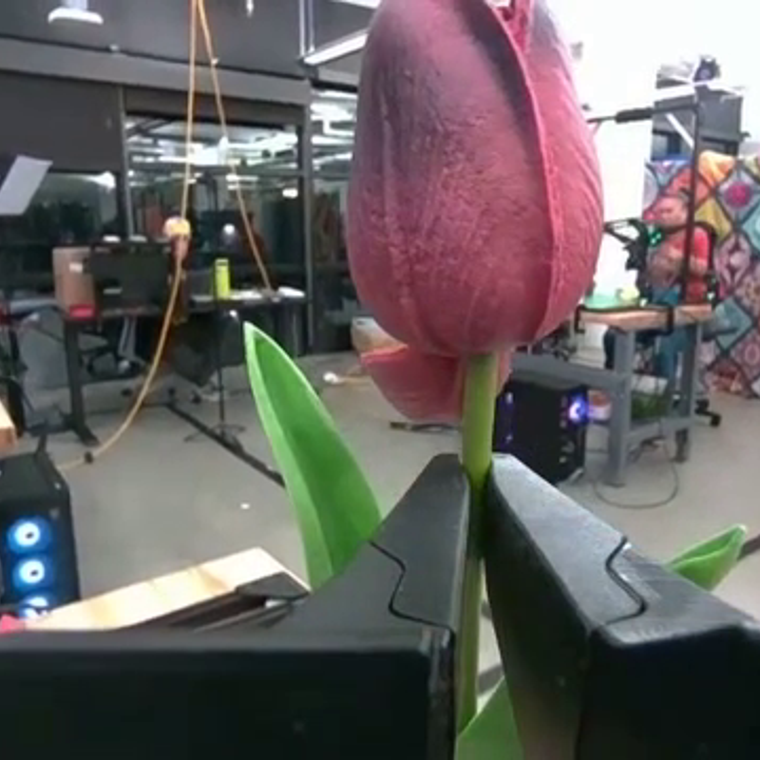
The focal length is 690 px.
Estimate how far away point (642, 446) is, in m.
3.86
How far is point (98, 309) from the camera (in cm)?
411.4
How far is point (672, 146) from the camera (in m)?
4.67
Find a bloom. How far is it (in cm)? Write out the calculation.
Pixel: (473, 172)
Edges: (347, 210), (602, 210)
Size in pixels = 602 − 347 = 255 px
Physical size ≈ 3.7 cm
Depth = focal length × physical size ÷ size in pixels = 690 × 3.7 ÷ 255 = 10.0 cm
